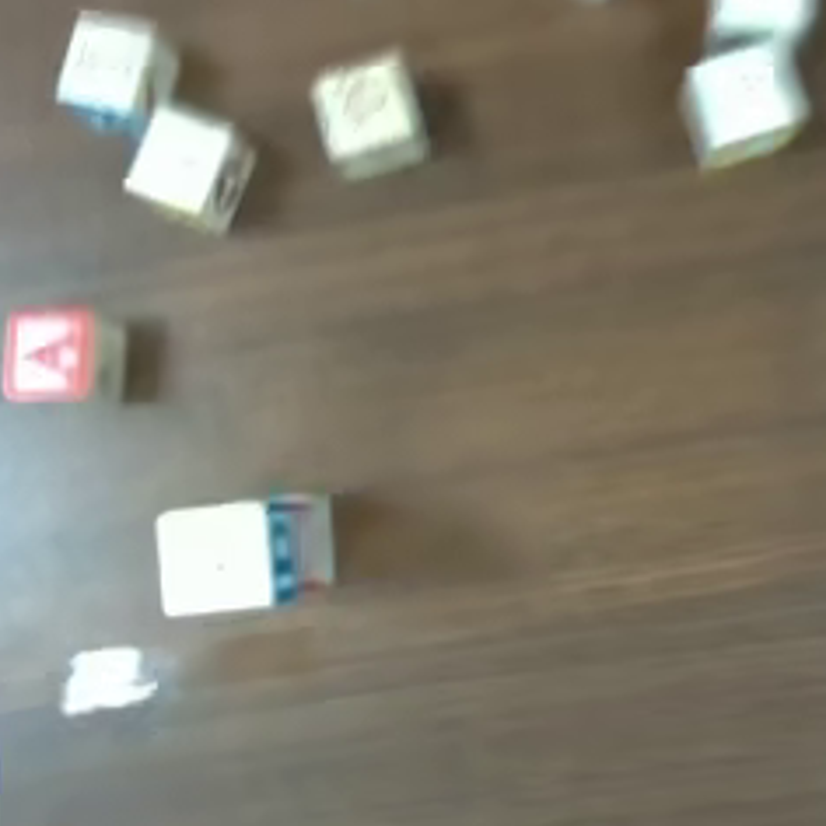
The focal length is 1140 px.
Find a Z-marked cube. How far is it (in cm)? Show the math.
Position in the image: (250, 547)
Edges: (241, 503), (252, 608)
Size in the image = √((252 - 241)² + (608 - 503)²) = 106 px
Actual size ≈ 3.0 cm
Distance = focal length × actual size / size in the image = 1140 × 3.0 / 106 = 32.3 cm
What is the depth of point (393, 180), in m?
0.426
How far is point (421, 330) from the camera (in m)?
0.417
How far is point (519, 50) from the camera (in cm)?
43.1
